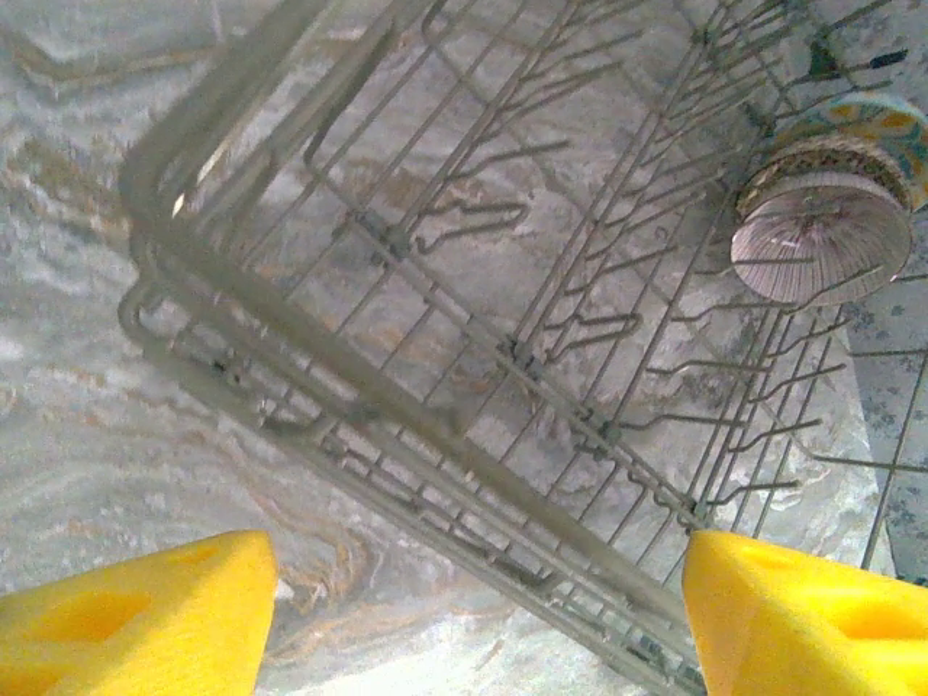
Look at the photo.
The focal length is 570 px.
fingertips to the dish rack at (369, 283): 0.263 meters
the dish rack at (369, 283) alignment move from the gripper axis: left: 0.065 meters and down: 0.039 meters
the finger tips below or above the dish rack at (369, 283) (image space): below
